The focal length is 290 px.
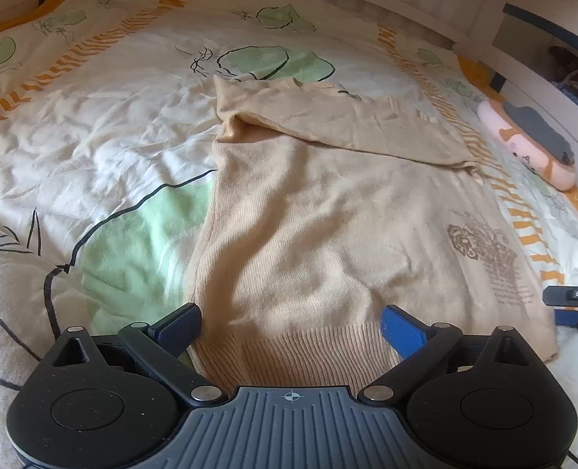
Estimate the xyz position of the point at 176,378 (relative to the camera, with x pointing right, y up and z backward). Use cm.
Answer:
(-2.9, -3.7, -6.4)

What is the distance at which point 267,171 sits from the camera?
250mm

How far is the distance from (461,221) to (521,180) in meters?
0.33

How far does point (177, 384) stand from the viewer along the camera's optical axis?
62 millimetres

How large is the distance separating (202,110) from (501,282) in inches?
15.21

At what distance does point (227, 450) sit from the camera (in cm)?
4.3

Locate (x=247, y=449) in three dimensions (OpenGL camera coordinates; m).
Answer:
(-0.008, -0.040, -0.043)

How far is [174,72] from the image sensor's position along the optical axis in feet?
1.26

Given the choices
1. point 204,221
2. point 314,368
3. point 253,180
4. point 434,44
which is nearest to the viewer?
point 314,368

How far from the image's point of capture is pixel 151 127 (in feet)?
0.89

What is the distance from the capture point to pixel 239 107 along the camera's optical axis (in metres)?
0.32

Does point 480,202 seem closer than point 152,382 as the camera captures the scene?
No

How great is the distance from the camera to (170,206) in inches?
8.20

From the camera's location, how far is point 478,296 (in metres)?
0.22

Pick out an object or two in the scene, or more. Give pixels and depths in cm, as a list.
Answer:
- pink plush toy (530,152): 51.0 cm

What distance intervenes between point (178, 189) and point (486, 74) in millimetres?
1434

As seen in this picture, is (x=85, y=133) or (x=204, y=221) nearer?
(x=204, y=221)

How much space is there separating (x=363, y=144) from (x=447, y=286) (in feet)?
0.64
